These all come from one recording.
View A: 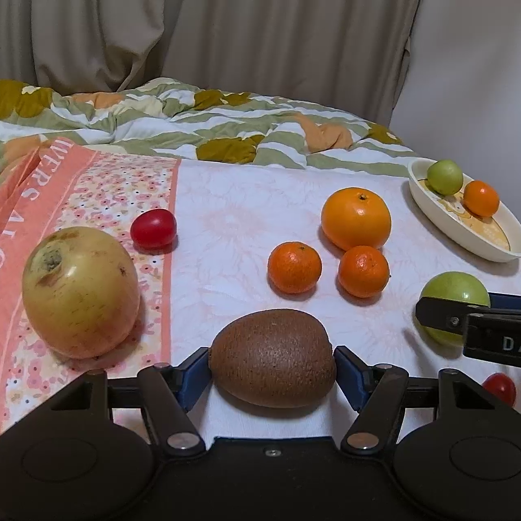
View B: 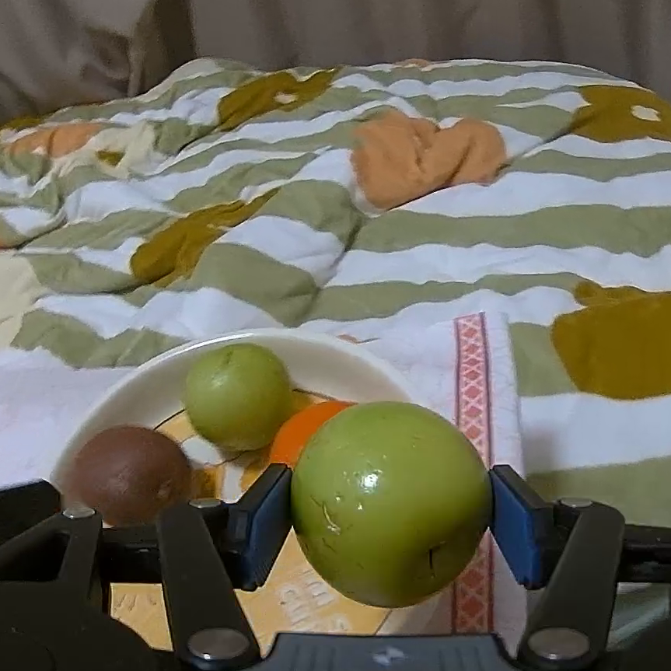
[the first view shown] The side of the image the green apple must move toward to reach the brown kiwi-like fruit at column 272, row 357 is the left.
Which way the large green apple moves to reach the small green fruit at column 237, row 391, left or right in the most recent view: left.
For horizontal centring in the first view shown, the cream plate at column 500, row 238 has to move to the left.
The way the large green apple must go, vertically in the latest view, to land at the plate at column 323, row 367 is up.
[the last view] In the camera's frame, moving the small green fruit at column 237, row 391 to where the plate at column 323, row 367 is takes 3.6 centimetres right, 0.9 centimetres up and 3.5 centimetres forward.
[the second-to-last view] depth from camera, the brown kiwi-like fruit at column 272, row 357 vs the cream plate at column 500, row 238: closer
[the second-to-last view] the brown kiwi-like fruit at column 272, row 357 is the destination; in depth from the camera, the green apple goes closer
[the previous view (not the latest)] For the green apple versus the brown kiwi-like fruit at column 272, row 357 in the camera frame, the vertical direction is up.
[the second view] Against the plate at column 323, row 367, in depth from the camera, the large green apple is closer.
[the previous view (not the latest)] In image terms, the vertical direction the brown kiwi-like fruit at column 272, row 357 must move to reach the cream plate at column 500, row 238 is up.
